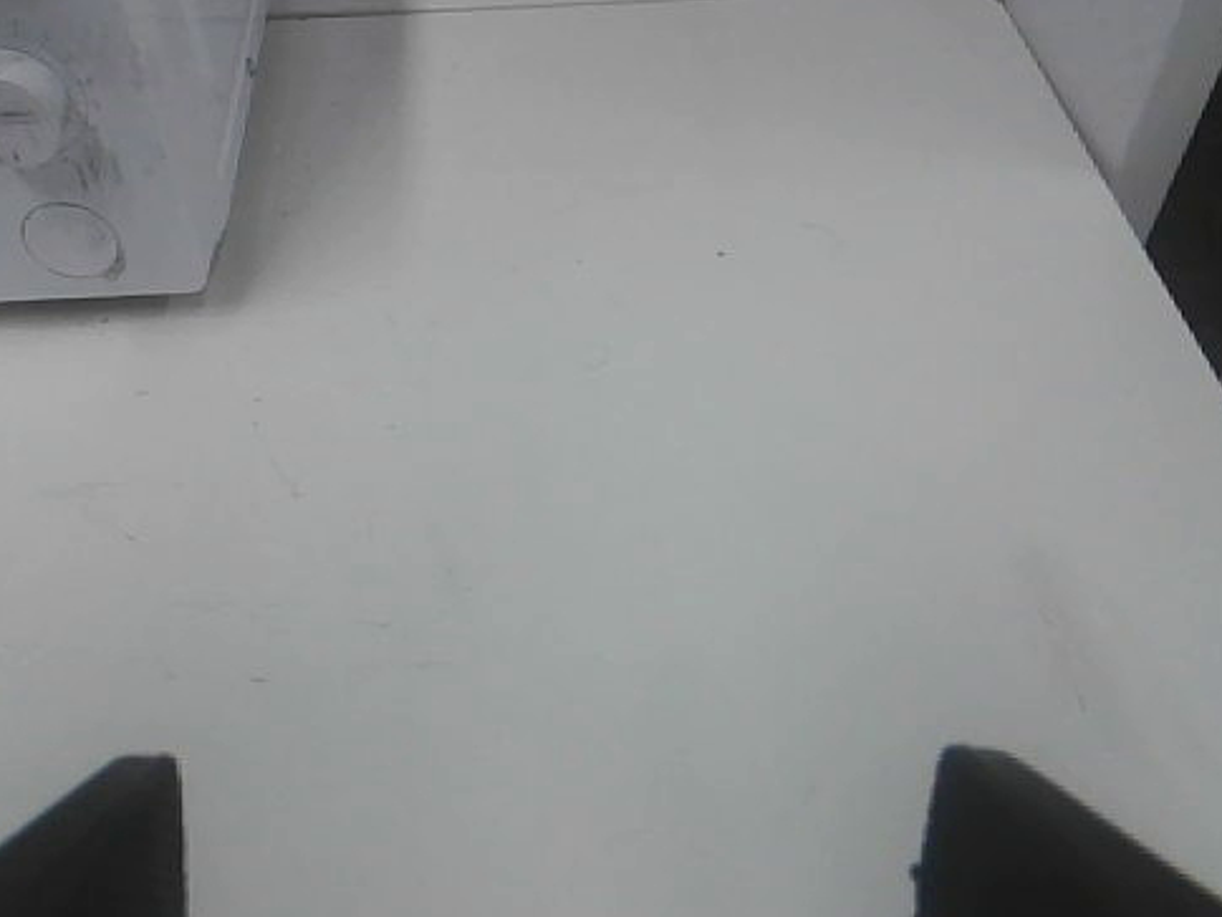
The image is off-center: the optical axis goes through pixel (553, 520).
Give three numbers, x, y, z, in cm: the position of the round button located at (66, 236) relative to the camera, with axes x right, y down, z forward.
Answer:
(-18.7, -10.7, 48.9)
